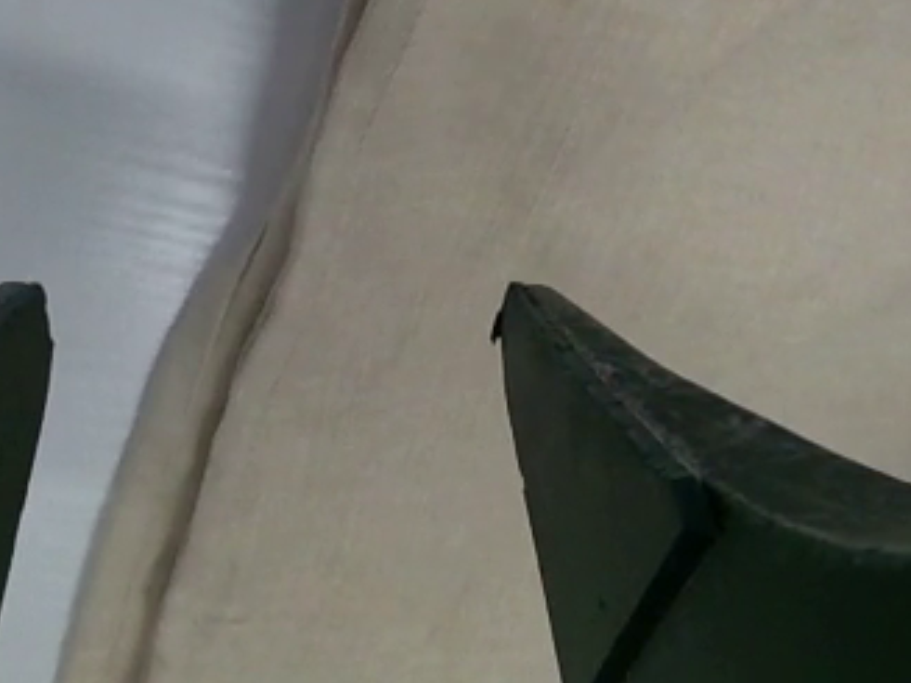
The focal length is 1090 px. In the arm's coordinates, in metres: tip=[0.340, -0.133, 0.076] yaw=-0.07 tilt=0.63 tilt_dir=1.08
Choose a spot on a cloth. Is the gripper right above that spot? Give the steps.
Cloth: pixel (839, 121)
Going straight down, the gripper lands at: (188, 167)
Error right in the image ≈ 0.151 m
Error up in the image ≈ -0.003 m
Image right, in the arm's axes = (cos(yaw), sin(yaw)) = (cos(-0.07), sin(-0.07)) = (0.998, -0.070)
Image up, in the arm's axes = (-sin(yaw), cos(yaw)) = (0.070, 0.998)
Move = error right × image right + error up × image up = 0.151 × (0.998, -0.070) + (-0.003) × (0.070, 0.998) = (0.150, -0.014) m
New position = tip + move = (0.340, -0.133) + (0.150, -0.014) = (0.490, -0.147) m
Distance to move = √(0.150² + (-0.014)²) = 0.151 m
Lined up (within 0.02 m)? 0.151 ≥ 0.02, so no
